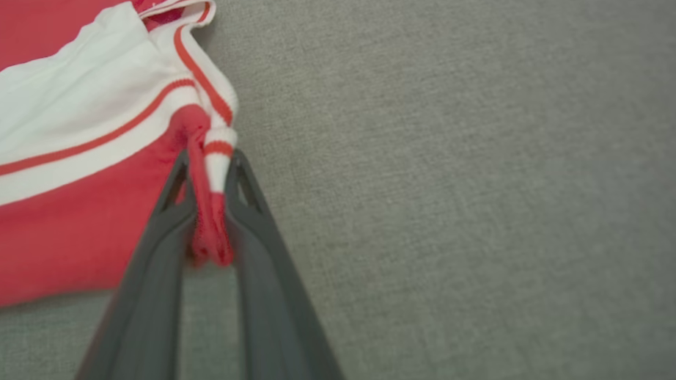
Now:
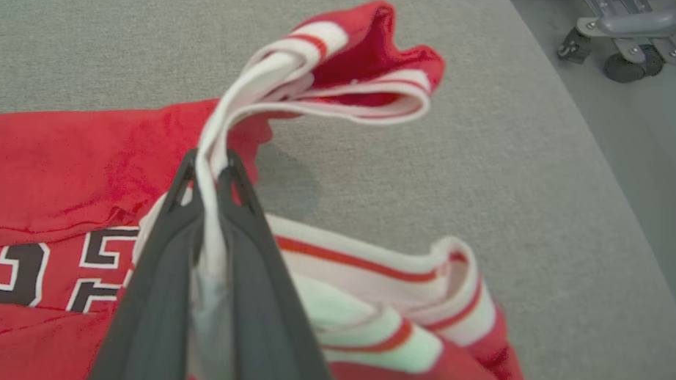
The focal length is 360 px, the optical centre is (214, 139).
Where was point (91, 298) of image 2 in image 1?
hidden
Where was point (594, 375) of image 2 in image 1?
out of view
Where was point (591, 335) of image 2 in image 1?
out of view
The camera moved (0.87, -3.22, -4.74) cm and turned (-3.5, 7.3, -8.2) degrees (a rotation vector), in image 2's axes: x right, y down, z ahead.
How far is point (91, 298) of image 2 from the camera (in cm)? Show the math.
Same point in image 1: hidden, so can't triangulate
Depth ≈ 17.8 cm
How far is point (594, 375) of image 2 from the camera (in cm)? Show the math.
Same point in image 1: out of view, so can't triangulate
Depth ≈ 16.7 cm
